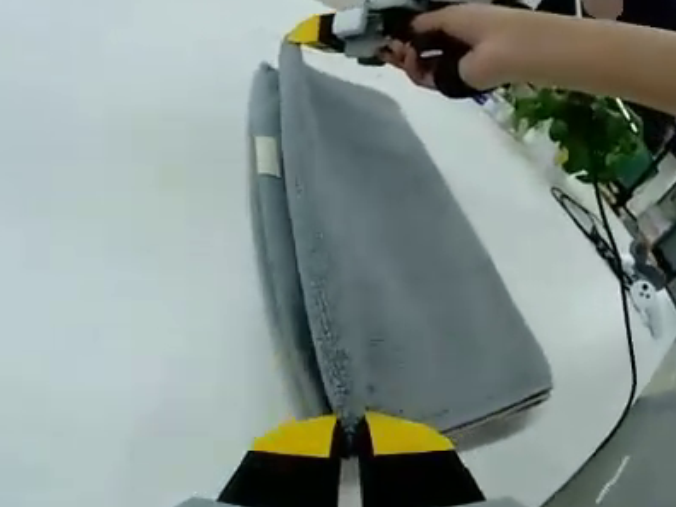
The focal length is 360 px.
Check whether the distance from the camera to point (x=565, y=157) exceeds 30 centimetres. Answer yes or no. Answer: Yes
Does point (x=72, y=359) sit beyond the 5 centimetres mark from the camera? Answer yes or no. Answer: Yes
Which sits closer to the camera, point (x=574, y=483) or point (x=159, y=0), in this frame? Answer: Point (x=574, y=483)
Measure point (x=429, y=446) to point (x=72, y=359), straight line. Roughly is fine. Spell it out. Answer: Thirteen centimetres
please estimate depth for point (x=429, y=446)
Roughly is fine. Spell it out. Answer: Eight centimetres
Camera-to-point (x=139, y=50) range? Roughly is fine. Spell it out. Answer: Twenty-six centimetres
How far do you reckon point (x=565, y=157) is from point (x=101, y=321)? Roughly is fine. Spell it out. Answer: Ninety-two centimetres
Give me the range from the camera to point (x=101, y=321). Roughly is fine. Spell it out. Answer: Twelve centimetres
